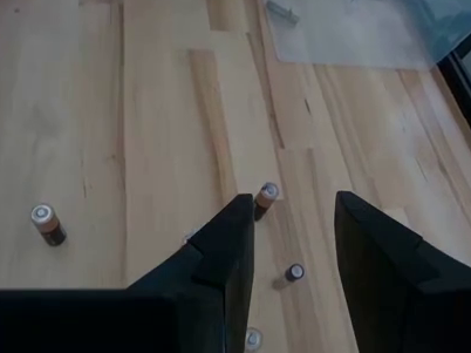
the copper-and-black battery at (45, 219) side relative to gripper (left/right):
Left
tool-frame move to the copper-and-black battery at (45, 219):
Left 0.138 m, then down 0.071 m, then forward 0.108 m
